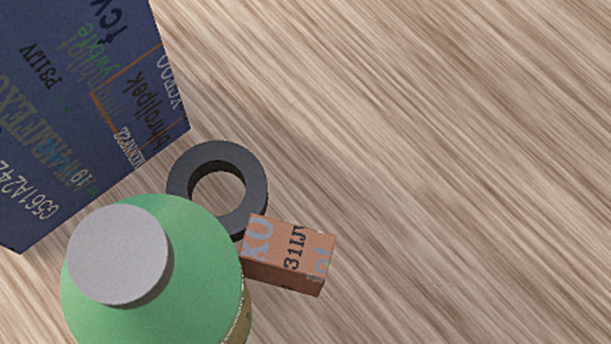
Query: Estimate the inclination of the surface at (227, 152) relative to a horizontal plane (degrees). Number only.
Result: 0
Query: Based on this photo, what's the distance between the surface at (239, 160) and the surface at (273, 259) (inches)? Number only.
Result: 3.0
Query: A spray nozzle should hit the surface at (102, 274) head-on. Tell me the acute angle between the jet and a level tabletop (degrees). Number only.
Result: 90
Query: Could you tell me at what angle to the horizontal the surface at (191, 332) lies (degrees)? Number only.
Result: 57
